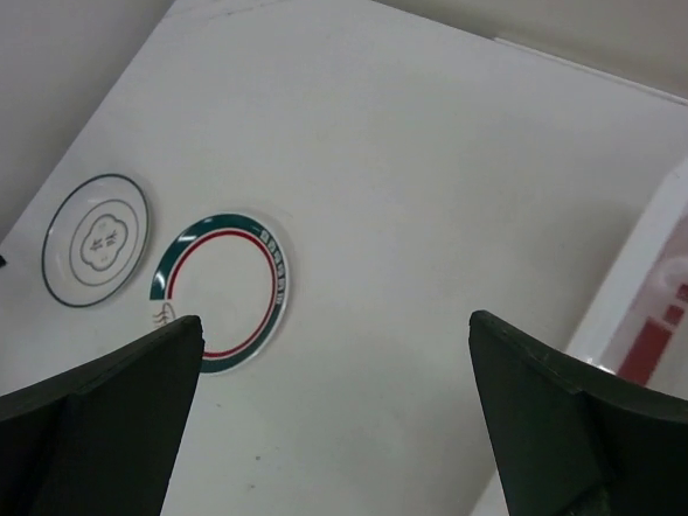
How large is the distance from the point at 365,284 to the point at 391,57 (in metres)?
0.263

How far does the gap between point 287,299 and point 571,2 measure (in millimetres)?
379

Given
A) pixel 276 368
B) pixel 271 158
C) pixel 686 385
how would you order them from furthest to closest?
1. pixel 271 158
2. pixel 276 368
3. pixel 686 385

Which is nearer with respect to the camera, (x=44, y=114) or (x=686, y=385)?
(x=686, y=385)

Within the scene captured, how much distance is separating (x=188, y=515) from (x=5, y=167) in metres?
0.572

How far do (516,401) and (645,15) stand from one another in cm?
39.6

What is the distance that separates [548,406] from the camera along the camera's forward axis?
0.088 meters

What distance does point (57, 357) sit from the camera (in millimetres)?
579

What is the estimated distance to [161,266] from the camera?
0.547 meters

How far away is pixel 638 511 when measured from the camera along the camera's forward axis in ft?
0.209

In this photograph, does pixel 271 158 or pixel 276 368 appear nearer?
pixel 276 368

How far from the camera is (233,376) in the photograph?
48.2 cm

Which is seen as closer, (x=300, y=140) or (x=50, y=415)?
(x=50, y=415)

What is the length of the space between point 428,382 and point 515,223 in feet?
0.543

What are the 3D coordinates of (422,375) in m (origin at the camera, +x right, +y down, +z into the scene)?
(0.070, 0.106, 0.413)

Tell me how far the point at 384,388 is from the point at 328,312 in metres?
0.093

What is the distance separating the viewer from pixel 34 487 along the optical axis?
2.81 inches

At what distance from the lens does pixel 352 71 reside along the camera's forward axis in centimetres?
53.7

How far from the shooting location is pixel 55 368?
22.66 inches

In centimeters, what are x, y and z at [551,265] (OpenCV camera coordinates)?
(18.2, 0.7, 40.0)

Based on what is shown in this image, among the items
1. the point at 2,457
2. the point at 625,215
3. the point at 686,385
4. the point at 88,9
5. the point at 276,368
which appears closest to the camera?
the point at 2,457

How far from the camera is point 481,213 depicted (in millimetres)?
436

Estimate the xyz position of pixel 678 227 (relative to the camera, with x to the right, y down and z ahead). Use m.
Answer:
(0.183, -0.017, 0.248)
